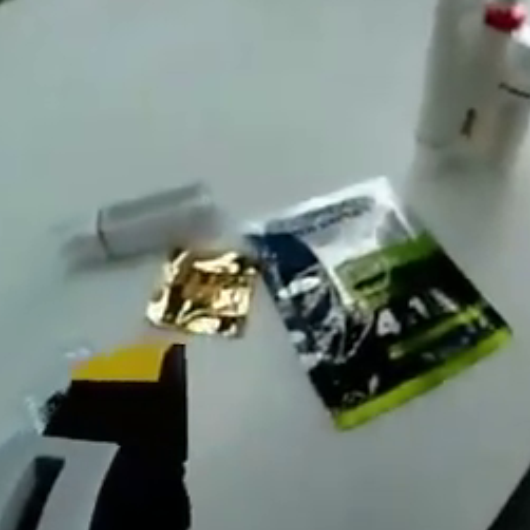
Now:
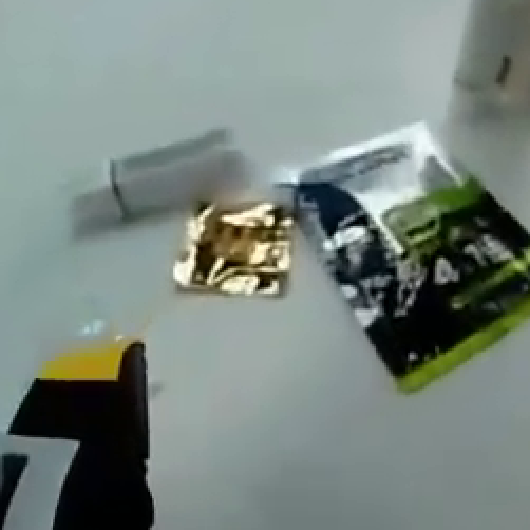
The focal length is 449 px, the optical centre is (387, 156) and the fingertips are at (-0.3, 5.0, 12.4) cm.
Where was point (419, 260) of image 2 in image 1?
[365, 311]
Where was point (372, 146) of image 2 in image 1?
[336, 199]
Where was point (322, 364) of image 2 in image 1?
[269, 402]
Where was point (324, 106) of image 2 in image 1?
[296, 159]
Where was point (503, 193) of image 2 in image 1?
[455, 248]
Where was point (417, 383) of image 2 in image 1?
[352, 422]
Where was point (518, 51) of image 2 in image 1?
[482, 104]
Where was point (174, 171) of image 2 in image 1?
[153, 220]
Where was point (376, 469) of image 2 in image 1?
[310, 496]
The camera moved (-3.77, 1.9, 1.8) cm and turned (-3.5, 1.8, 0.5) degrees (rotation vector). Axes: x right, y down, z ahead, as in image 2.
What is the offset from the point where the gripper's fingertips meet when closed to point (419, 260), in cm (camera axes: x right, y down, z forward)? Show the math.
Match in image 1: (365, 311)
Lens distortion: small
Corrected for the turn = (365, 311) rotated by (3.5, -1.8, -0.5) degrees = (353, 281)
Disparity in x = 353 - 419 = -66 px
Pixels from centre = 353 - 387 = -34 px
Depth = (focal length × move right - pixels from centre × move ahead) / disparity = (449 × (-3.77) - (-34) × 1.8) / (-66) = (-1692.73 - (-61.2)) / (-66) = -1631.53 / (-66) = 24.7 cm
Right of the camera ≈ 1.8 cm
Down from the camera ≈ 5.9 cm
Offset = (right, down, depth) - fingertips = (1.8, 5.9, 24.7) - (-0.3, 5.0, 12.4) = (2.1, 0.9, 12.3) cm
If I closed now, would that point be between the fingertips? no
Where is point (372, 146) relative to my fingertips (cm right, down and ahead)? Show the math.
Match in image 1: (336, 199)
Lens distortion: small
Corrected for the turn = (336, 199) rotated by (3.5, -1.8, -0.5) degrees = (322, 172)
Disparity in x = 322 - 372 = -50 px
Pixels from centre = 322 - 387 = -65 px
Depth = (focal length × move right - pixels from centre × move ahead) / disparity = (449 × (-3.77) - (-65) × 1.8) / (-50) = (-1692.73 - (-117)) / (-50) = -1575.73 / (-50) = 31.5 cm
Right of the camera = (x - centre x) × depth / focal length = (372 - 387) × 31.5 / 449 = -1.1 cm
Down from the camera = (y - centre y) × depth / focal length = (146 - 156) × 31.5 / 449 = -0.7 cm
Offset = (right, down, depth) - fingertips = (-1.1, -0.7, 31.5) - (-0.3, 5.0, 12.4) = (-0.8, -5.7, 19.1) cm
If I closed now, would that point be between the fingertips? no
